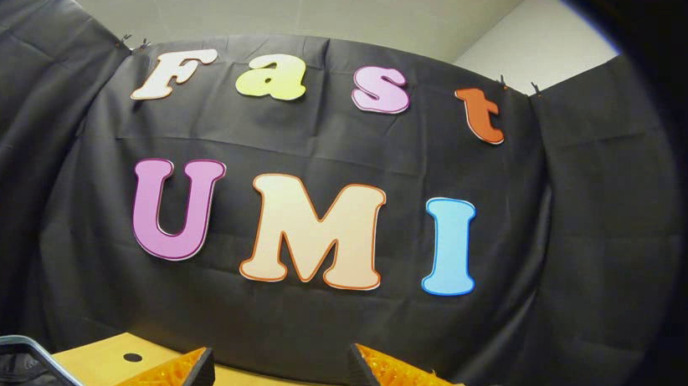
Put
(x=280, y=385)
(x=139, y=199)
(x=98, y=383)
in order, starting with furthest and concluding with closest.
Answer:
(x=139, y=199)
(x=280, y=385)
(x=98, y=383)

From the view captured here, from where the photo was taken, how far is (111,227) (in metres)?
0.557

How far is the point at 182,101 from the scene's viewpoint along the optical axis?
0.726 meters

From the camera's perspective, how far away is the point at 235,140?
0.699 m

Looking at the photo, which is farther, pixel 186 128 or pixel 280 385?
pixel 186 128

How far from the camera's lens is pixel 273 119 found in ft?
2.467

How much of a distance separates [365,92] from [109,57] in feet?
3.685

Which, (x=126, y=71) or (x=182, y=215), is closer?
(x=182, y=215)

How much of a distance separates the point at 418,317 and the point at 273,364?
0.422 m

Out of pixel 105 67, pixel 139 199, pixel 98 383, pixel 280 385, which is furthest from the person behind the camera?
pixel 105 67

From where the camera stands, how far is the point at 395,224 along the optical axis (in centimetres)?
71.1

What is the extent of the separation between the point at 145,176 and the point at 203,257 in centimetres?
33.2

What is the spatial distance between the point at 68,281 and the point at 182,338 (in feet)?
1.582

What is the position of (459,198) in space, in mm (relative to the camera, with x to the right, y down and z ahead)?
(354, 7, 758)

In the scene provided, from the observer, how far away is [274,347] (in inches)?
22.19

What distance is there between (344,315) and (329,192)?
1.200ft

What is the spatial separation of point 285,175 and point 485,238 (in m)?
0.620

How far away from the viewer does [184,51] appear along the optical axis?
2.704ft

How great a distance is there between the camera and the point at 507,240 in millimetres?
730

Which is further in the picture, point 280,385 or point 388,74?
point 388,74

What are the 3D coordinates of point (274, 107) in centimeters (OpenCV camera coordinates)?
(-19.7, -30.6, 76.8)

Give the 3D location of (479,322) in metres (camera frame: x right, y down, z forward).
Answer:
(0.443, 0.414, 0.652)

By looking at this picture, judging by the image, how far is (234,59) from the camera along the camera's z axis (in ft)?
2.706
